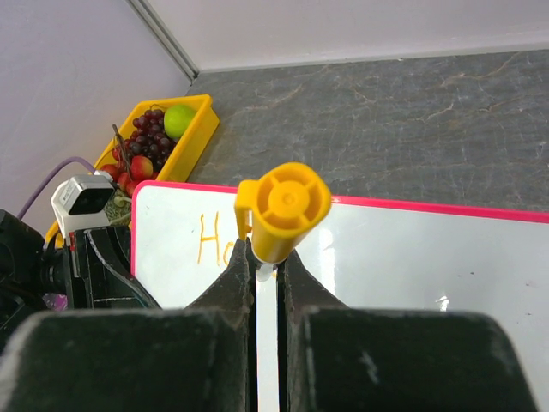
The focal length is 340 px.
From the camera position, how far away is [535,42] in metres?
0.46

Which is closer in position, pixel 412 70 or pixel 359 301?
pixel 359 301

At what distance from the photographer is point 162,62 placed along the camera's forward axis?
0.85m

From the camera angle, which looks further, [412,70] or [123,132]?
[123,132]

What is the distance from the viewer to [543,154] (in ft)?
1.24

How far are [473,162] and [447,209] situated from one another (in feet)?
0.84

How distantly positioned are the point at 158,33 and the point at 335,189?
0.63 m

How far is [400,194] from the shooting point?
433 mm

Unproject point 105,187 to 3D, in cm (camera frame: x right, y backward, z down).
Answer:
(-18.4, -36.6, -2.1)

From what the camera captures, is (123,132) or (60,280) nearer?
(60,280)

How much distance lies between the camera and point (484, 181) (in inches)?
15.43

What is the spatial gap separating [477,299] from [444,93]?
15.04 inches

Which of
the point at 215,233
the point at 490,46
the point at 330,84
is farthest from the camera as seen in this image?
the point at 330,84

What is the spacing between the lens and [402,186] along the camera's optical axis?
437 mm

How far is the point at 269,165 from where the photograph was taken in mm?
568

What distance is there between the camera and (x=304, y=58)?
0.68 m

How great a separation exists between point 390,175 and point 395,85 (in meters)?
0.18

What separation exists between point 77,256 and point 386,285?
1.000ft

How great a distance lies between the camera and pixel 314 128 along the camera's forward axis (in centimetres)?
56.6

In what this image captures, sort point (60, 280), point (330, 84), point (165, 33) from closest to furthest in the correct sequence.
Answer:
point (60, 280) < point (330, 84) < point (165, 33)

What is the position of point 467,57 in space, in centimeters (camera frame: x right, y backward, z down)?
(29.3, -49.9, -22.4)

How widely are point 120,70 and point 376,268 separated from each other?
77.9 cm

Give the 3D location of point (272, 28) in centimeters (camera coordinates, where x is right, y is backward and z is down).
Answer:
(-0.2, -67.1, -35.9)
